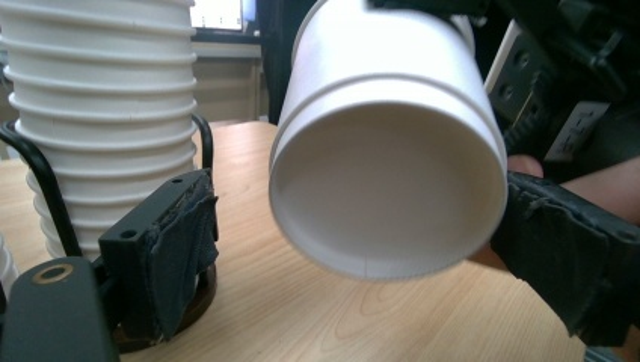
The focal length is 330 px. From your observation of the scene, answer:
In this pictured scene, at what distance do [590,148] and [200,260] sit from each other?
0.481 feet

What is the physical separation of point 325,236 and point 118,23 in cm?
12.8

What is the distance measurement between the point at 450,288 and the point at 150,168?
0.245m

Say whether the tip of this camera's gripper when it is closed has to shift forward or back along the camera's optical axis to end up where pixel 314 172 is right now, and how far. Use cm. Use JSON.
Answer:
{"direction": "back", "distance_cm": 3.0}

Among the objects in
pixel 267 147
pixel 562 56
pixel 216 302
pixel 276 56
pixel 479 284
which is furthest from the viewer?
pixel 276 56

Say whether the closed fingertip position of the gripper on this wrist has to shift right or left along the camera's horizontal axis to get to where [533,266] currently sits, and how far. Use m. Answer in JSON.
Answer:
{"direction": "right", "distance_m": 0.044}

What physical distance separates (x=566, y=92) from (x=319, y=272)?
8.44 inches

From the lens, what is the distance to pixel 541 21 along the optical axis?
10.8 centimetres

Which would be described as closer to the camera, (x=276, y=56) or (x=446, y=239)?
(x=446, y=239)

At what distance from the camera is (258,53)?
1912 millimetres

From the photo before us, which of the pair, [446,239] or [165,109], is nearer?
[446,239]

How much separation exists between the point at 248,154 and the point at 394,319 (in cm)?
35.8

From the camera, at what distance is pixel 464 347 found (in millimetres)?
222

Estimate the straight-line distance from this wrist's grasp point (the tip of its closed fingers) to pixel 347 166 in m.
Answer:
0.032

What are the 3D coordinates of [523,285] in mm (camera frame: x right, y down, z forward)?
(179, 92, 287)

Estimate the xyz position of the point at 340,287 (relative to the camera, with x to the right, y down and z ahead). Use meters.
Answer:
(0.017, 0.086, 0.265)

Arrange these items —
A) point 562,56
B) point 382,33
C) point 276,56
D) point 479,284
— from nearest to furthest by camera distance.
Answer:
point 382,33, point 562,56, point 479,284, point 276,56

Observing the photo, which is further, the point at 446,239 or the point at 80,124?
the point at 80,124

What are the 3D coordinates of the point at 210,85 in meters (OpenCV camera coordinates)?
(-0.607, -0.532, 1.812)

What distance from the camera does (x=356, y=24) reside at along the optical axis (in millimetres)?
95

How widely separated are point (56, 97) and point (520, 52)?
21.4 centimetres

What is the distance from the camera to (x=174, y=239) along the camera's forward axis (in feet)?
0.248

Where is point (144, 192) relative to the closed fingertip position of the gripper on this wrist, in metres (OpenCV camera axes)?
(-0.103, -0.001, 0.060)

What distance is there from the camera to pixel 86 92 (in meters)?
0.142

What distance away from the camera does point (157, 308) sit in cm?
6.9

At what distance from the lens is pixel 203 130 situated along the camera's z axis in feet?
0.658

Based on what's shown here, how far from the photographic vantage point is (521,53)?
0.156 m
